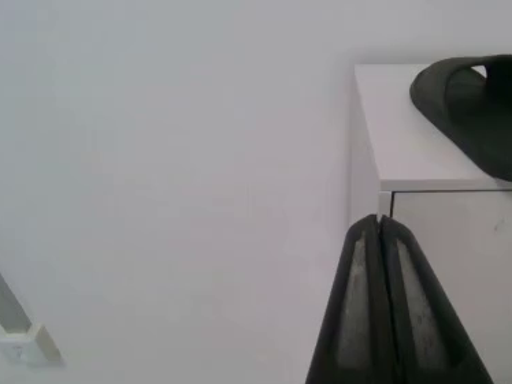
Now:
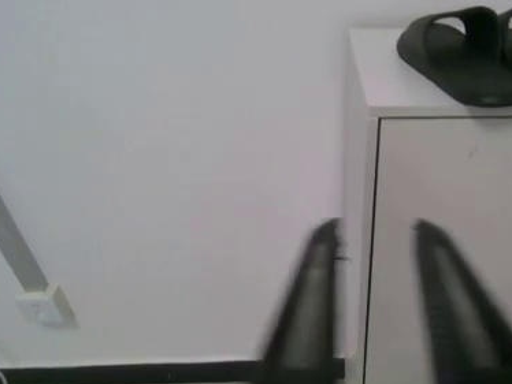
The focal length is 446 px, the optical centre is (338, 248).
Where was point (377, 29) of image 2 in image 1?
[386, 64]
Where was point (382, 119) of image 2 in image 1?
[396, 193]
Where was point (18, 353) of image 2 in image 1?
out of view
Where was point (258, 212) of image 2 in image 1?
[254, 253]
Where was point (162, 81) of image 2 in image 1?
[150, 118]
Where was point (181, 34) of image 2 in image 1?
[171, 69]
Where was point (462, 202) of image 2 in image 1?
[484, 278]
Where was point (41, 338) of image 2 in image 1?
[24, 377]
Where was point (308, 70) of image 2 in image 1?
[311, 107]
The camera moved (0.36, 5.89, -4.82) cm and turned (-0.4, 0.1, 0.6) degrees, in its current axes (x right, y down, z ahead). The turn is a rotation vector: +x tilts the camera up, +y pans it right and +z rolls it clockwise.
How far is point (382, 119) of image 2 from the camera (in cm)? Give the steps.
In image 1: (396, 193)
Lens distortion: small
Corrected for the turn = (396, 193) rotated by (0.4, -0.1, -0.6) degrees = (395, 189)
Parallax in y = 189 - 119 = 70 px
Pixels from centre = 189 - 248 = -59 px
Depth = (focal length × move down - pixels from centre × move ahead) / parallax = (446 × 5.89 - (-59) × (-4.82)) / 70 = (2626.94 - 284.38) / 70 = 2342.56 / 70 = 33.5 cm
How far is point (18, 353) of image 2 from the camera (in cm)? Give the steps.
In image 1: out of view, so can't triangulate
Estimated depth ≈ 82.9 cm
